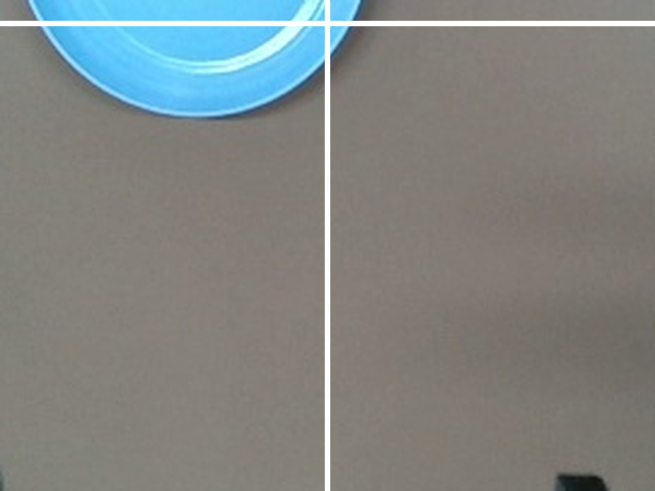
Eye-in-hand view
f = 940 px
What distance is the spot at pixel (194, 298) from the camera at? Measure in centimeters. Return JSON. {"result_cm": 59.0}
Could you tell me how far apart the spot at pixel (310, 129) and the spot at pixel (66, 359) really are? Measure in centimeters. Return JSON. {"result_cm": 21.4}
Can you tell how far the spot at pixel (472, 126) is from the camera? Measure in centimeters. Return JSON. {"result_cm": 55.7}
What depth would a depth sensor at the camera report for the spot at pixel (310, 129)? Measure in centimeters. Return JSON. {"result_cm": 55.9}
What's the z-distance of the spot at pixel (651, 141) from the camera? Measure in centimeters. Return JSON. {"result_cm": 55.7}
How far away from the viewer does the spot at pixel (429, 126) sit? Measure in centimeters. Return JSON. {"result_cm": 55.7}
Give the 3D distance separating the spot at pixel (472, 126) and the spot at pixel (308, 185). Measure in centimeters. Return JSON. {"result_cm": 10.5}
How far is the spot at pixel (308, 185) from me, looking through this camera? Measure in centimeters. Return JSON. {"result_cm": 56.9}
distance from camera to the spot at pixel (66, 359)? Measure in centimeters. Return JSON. {"result_cm": 60.3}
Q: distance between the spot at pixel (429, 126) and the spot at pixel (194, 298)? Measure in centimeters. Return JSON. {"result_cm": 18.0}
